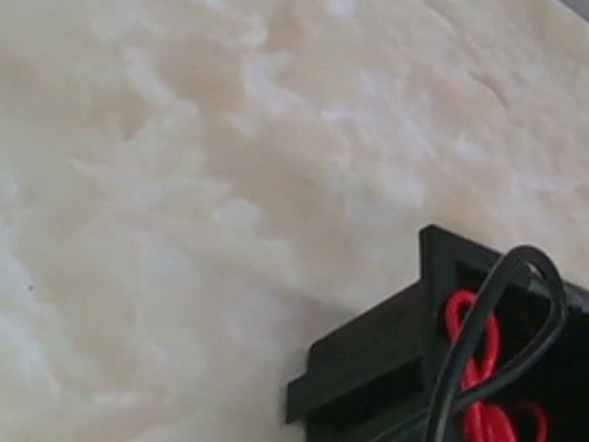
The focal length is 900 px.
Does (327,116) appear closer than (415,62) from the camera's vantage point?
Yes

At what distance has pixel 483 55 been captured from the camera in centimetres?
47.2

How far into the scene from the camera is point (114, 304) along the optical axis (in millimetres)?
286

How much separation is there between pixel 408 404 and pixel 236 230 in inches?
3.88

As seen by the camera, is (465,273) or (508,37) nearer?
(465,273)

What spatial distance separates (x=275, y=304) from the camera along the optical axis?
0.320m

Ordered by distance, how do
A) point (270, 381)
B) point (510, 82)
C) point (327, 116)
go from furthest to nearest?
point (510, 82), point (327, 116), point (270, 381)

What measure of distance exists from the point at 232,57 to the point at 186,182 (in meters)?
0.067

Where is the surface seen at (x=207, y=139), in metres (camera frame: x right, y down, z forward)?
(-0.031, -0.030, 0.337)

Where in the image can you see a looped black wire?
(463,361)

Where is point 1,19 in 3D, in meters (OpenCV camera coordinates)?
(-0.096, -0.067, 0.309)

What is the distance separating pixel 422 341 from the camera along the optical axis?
248 mm

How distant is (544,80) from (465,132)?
98 mm

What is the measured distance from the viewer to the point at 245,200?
33.4 cm

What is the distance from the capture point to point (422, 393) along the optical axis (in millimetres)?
252

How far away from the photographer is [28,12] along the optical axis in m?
0.317

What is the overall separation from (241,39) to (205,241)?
0.098 meters

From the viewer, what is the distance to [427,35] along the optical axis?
0.450 meters
